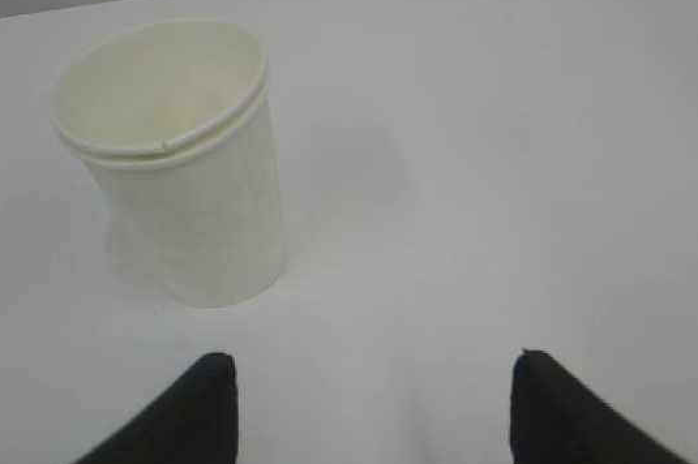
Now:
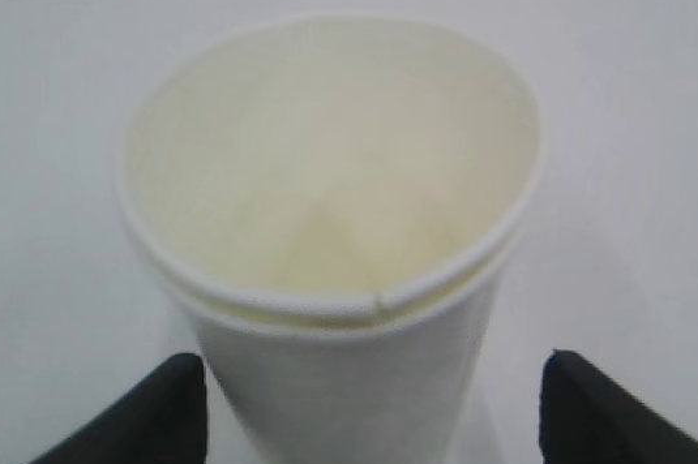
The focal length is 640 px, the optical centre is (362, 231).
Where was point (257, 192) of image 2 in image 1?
[142, 123]
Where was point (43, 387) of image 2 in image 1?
[34, 265]
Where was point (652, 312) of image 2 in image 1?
[417, 182]
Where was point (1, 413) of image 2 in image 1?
[10, 281]
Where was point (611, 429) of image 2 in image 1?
on the gripper
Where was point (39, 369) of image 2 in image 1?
[31, 256]
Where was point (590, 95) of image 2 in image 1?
[407, 51]
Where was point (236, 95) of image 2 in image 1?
[118, 66]
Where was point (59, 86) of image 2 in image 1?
[22, 84]
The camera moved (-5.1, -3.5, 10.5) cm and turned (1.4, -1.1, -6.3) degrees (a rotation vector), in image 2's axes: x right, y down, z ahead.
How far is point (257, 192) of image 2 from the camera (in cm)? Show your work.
In image 1: (142, 123)
Lens distortion: small
Without the rotation = (142, 123) rotated by (-1.4, 1.1, 6.3) degrees = (169, 117)
Parallax in x = 169 - 257 = -88 px
Pixels from centre = 169 - 362 = -193 px
Depth = (focal length * move right - pixels from centre * move ahead) / parallax = (640 * (-5.1) - (-193) * 10.5) / (-88) = (-3264 - (-2026.5)) / (-88) = -1237.5 / (-88) = 14.1 cm
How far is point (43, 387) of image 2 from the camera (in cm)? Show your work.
In image 1: (34, 265)
Lens distortion: small
Without the rotation = (34, 265) rotated by (-1.4, 1.1, 6.3) degrees = (46, 245)
Parallax in y = 245 - 387 = -142 px
Pixels from centre = 245 - 231 = 14 px
Depth = (focal length * move down - pixels from centre * move ahead) / parallax = (640 * (-3.5) - 14 * 10.5) / (-142) = (-2240 - 147) / (-142) = -2387 / (-142) = 16.8 cm
